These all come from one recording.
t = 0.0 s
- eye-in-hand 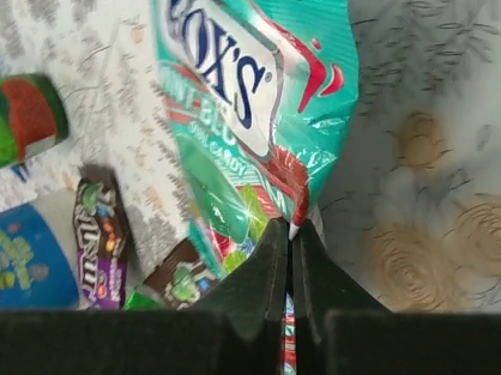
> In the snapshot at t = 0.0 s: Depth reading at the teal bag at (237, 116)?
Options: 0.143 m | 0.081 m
0.143 m
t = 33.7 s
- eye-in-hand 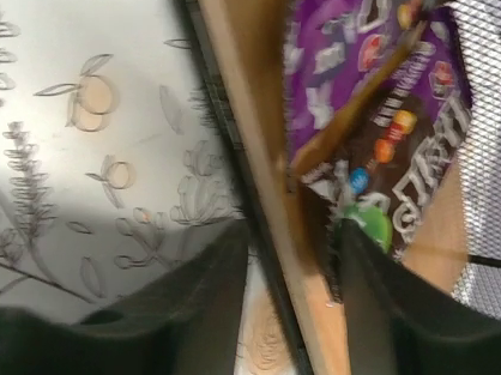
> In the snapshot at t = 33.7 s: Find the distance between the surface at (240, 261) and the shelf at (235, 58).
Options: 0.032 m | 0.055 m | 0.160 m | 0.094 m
0.055 m
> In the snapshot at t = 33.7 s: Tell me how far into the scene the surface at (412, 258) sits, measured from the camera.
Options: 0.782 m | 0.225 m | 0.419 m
0.225 m
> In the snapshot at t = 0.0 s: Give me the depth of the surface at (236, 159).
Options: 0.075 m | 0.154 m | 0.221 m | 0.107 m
0.154 m
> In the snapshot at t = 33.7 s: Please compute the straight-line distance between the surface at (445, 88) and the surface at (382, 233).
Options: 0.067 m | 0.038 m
0.067 m
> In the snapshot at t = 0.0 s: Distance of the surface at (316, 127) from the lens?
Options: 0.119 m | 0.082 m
0.119 m
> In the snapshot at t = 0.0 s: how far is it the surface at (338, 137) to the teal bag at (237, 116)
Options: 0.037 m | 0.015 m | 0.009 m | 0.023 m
0.037 m
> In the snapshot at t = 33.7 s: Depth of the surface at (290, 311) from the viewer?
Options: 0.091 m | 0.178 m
0.178 m
